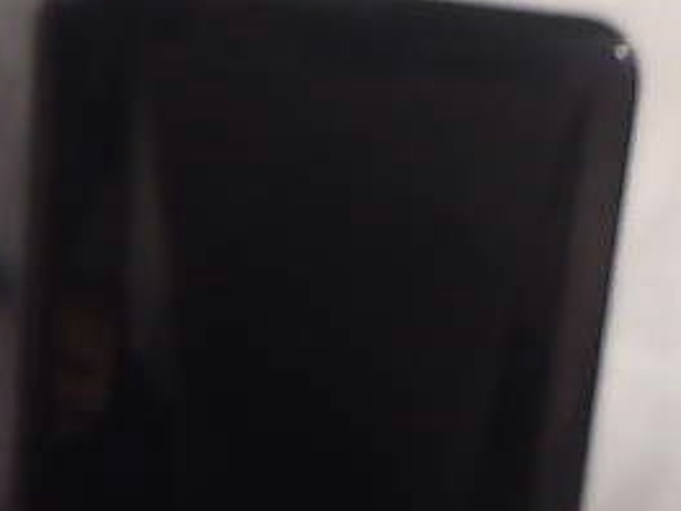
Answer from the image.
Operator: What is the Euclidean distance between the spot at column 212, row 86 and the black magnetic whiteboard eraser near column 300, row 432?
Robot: Roughly 3.2 centimetres.
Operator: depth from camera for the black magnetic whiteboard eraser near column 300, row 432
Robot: Around 10.7 centimetres.
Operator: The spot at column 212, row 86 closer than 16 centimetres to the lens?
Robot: yes
